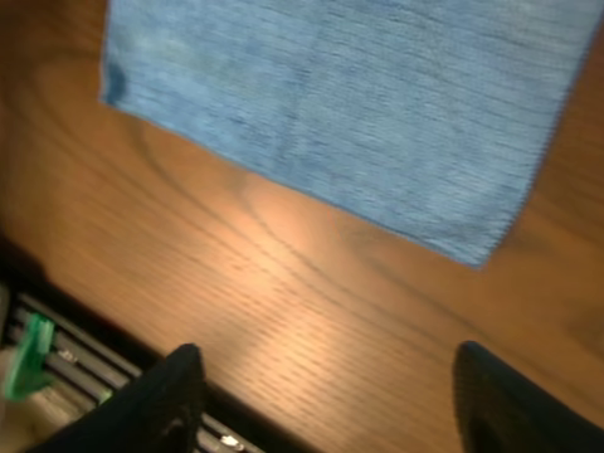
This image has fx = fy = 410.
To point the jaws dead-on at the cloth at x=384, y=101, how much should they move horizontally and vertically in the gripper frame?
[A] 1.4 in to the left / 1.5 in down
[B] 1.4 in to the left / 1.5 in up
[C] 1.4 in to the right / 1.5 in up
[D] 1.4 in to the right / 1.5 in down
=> C
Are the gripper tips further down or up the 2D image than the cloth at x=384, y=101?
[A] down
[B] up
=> A
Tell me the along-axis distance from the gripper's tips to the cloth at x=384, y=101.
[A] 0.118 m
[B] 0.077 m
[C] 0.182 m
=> C
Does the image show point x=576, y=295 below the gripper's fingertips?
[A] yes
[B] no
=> B
